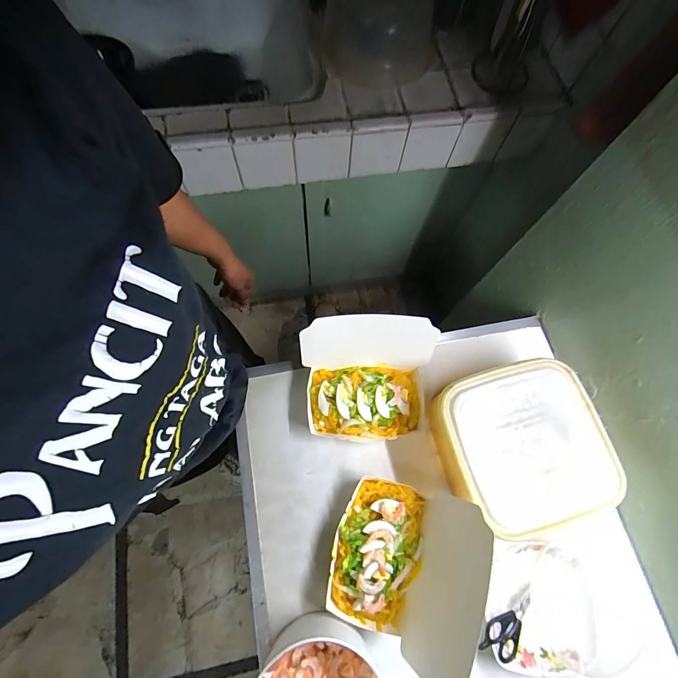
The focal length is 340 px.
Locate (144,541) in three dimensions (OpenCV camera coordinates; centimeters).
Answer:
(-62.7, 65.4, 110.9)

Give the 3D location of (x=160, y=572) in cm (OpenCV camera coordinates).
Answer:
(-56.7, 74.2, 109.2)

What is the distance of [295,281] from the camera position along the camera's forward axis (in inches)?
51.68

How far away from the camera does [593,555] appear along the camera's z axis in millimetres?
491

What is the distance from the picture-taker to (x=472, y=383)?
48.6 centimetres

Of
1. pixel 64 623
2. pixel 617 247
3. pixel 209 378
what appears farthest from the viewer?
pixel 64 623

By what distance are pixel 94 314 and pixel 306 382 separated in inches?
15.56

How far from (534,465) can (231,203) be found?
94.8cm

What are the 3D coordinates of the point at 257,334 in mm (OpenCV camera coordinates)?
(-328, -17, 1376)

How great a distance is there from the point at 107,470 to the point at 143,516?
1136mm

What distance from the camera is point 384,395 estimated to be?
0.542 m

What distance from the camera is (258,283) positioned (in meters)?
1.334

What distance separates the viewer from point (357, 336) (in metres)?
0.509

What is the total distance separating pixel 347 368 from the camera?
56.5cm

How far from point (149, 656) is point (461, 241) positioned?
5.125 ft

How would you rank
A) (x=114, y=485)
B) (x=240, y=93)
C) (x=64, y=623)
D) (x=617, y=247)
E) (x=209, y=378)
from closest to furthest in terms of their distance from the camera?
(x=114, y=485) < (x=209, y=378) < (x=617, y=247) < (x=240, y=93) < (x=64, y=623)

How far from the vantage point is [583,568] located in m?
0.485

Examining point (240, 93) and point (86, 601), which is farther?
point (86, 601)

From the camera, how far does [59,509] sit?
0.653 ft

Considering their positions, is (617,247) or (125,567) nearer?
(617,247)

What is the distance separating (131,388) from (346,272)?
113.3 centimetres

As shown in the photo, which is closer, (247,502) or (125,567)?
(247,502)

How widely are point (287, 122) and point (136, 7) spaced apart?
0.621 metres
